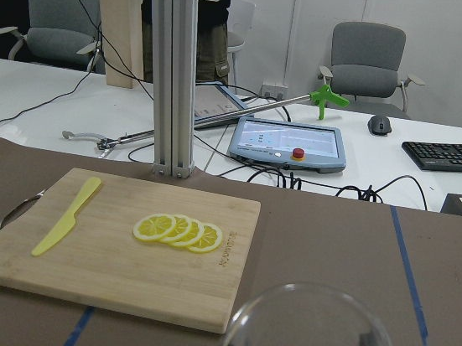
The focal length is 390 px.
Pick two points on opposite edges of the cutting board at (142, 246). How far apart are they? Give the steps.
Real size ≈ 32.3 cm
Edge pixels: (16, 219), (242, 268)
Apparent size = √((242 − 16)² + (268 − 219)²) = 231 px
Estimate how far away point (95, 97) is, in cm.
122.2
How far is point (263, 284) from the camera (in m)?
0.51
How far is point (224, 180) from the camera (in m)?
0.71
